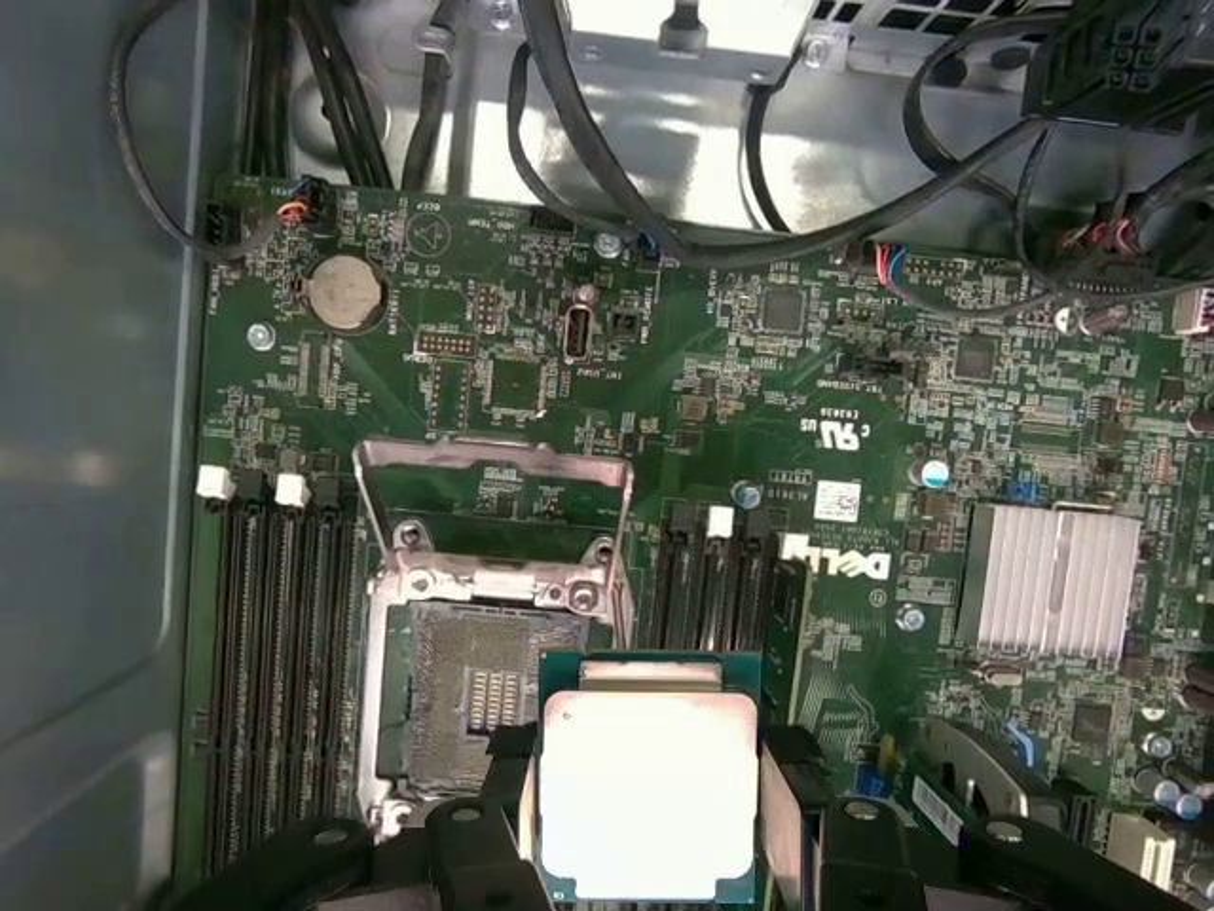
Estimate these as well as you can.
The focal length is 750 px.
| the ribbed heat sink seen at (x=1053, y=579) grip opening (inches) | 1.9 |
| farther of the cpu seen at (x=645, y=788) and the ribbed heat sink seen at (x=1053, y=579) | ribbed heat sink |
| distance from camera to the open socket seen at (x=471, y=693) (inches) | 8.7 |
